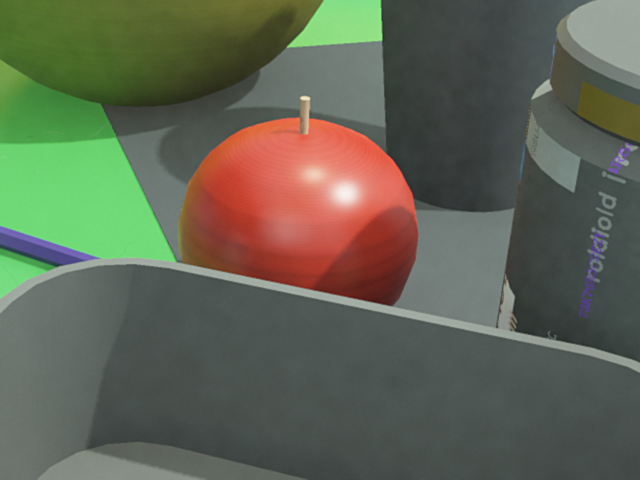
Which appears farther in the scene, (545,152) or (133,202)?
(133,202)

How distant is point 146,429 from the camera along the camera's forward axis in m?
0.288

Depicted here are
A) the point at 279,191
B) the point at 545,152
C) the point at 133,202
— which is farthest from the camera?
the point at 133,202

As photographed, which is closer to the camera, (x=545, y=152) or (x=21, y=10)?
(x=545, y=152)

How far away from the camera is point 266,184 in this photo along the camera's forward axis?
0.983 ft

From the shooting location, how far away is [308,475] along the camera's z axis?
0.280m

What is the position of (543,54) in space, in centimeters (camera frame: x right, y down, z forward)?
(7.4, -6.2, 38.2)

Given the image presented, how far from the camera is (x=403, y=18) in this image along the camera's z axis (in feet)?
1.273

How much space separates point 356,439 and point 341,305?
3.7 cm

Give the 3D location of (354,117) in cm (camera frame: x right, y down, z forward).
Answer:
(1.5, -5.2, 48.5)

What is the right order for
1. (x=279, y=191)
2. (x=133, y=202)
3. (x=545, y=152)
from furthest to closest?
1. (x=133, y=202)
2. (x=279, y=191)
3. (x=545, y=152)

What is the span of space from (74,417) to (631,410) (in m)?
0.131

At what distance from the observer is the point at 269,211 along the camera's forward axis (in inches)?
11.70

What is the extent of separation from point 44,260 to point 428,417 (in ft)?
0.518

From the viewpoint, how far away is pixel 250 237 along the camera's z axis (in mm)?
298

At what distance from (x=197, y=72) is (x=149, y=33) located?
3.2cm

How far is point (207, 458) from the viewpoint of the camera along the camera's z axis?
0.286 m

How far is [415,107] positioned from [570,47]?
153 millimetres

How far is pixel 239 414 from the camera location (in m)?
0.278

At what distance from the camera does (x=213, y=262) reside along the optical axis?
0.305 meters

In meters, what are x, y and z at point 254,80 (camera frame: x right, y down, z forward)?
(-0.029, -0.072, 0.515)

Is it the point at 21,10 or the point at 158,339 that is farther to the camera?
the point at 21,10

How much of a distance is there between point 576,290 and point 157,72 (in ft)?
0.762
